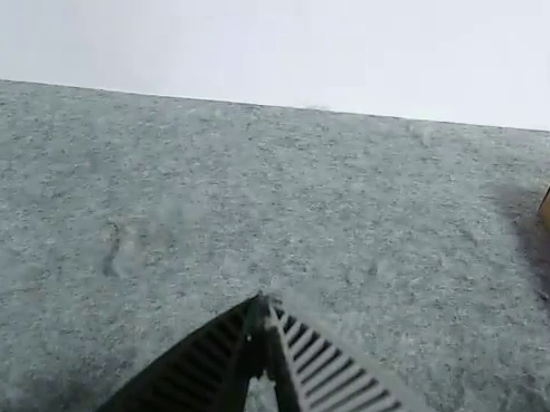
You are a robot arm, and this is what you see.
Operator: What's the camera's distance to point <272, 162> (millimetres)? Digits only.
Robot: 374
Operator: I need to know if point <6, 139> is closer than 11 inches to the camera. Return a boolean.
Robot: False
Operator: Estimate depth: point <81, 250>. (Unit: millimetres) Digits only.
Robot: 285
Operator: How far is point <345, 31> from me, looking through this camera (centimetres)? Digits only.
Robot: 41.1
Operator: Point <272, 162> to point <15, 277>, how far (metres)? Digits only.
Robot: 0.185
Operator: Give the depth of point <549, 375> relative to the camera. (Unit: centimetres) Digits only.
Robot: 23.6
